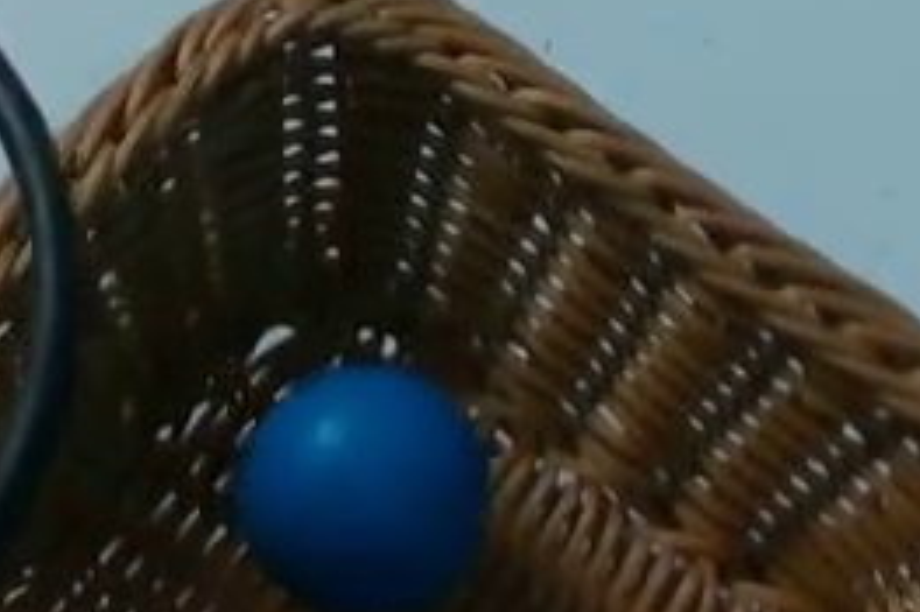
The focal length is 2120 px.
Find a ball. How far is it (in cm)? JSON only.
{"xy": [365, 491], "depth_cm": 40.4}
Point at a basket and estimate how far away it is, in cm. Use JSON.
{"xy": [900, 386], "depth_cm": 37.3}
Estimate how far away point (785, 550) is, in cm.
43.5
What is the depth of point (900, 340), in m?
0.37
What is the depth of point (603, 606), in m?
0.45
